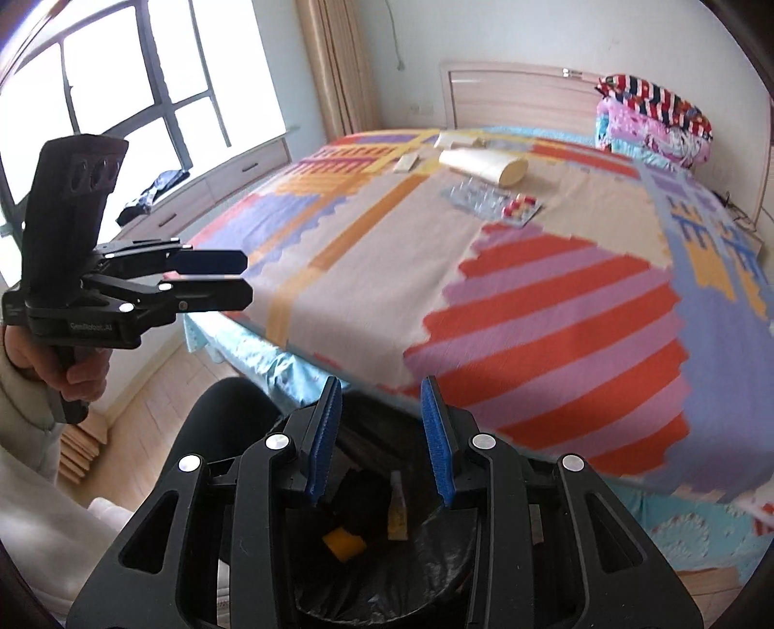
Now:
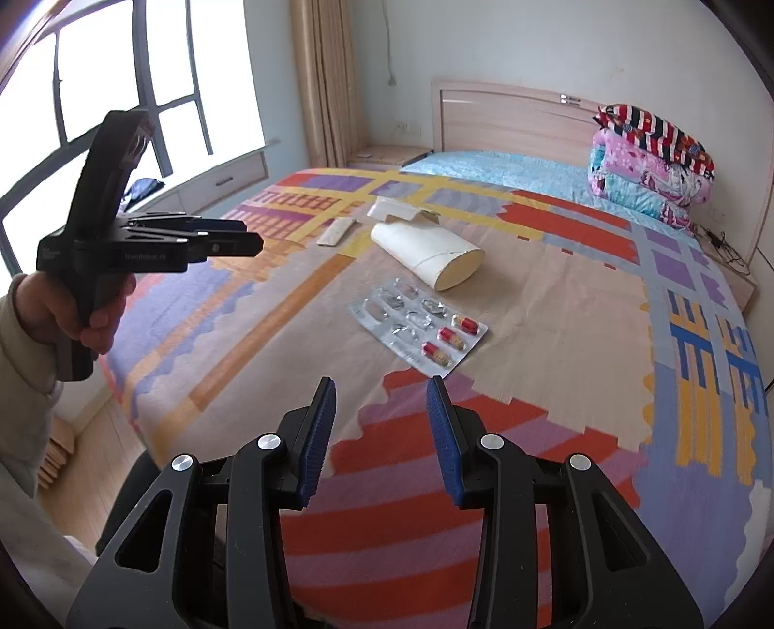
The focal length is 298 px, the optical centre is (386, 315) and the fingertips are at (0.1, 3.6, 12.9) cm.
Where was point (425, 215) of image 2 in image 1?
[480, 142]
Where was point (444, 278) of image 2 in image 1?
[505, 176]
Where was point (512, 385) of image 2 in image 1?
[569, 230]
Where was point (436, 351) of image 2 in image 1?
[511, 212]
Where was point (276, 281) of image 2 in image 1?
[366, 193]
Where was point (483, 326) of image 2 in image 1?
[539, 201]
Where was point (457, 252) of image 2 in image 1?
[510, 160]
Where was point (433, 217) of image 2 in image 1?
[485, 144]
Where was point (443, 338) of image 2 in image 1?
[514, 207]
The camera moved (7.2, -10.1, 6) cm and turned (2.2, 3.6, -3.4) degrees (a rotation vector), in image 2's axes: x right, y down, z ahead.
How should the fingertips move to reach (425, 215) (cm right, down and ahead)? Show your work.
Match in image 1: (480, 142)
Lens distortion: too large to triangulate
Estimated depth: about 26.4 cm
Right of the camera: about 3.6 cm
Down from the camera: about -9.4 cm
From the fingertips = (right, down, depth) - fingertips = (3.6, -9.4, 26.4) - (0.1, 3.6, 12.9) = (3.5, -13.0, 13.5) cm
Between the fingers? no
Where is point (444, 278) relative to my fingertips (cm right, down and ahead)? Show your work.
Match in image 1: (505, 176)
Lens distortion: too large to triangulate
Estimated depth: about 22.8 cm
Right of the camera: about 4.6 cm
Down from the camera: about -2.9 cm
From the fingertips = (right, down, depth) - fingertips = (4.6, -2.9, 22.8) - (0.1, 3.6, 12.9) = (4.5, -6.5, 9.9) cm
Between the fingers? no
